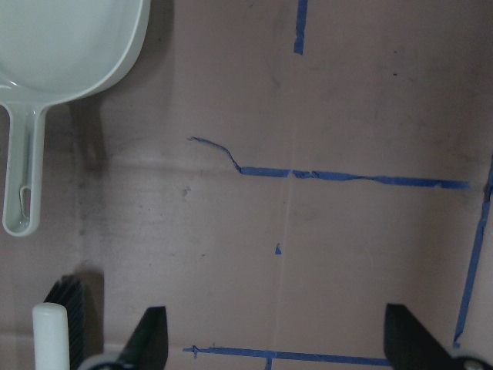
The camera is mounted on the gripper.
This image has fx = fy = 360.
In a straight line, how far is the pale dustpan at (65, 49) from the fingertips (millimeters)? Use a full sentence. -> From the end effector fingertips to the pale dustpan at (65, 49) it is 382 millimeters.
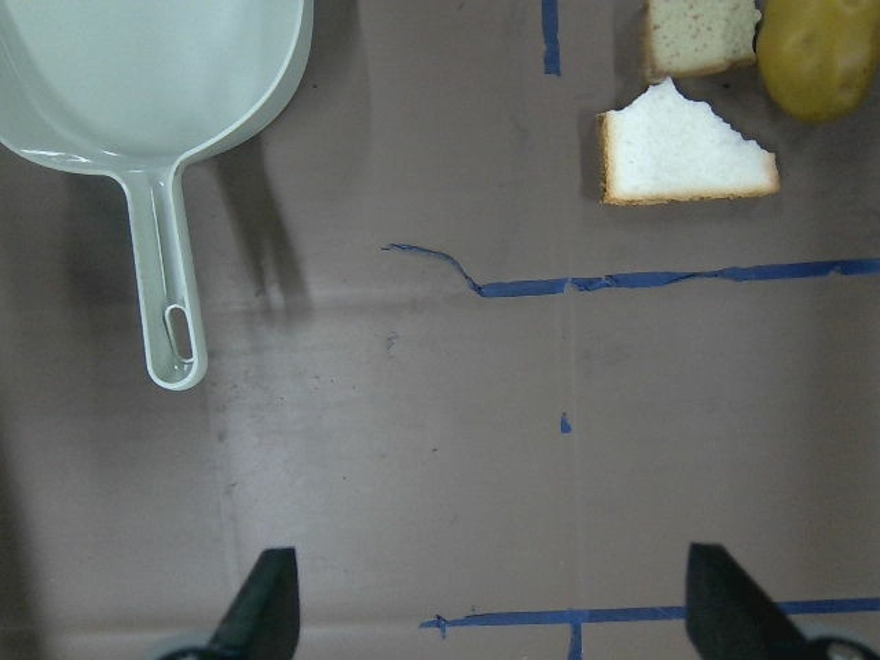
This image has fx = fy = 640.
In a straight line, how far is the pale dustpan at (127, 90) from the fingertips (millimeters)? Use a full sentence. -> From the end effector fingertips to the pale dustpan at (127, 90) it is 402 millimeters.
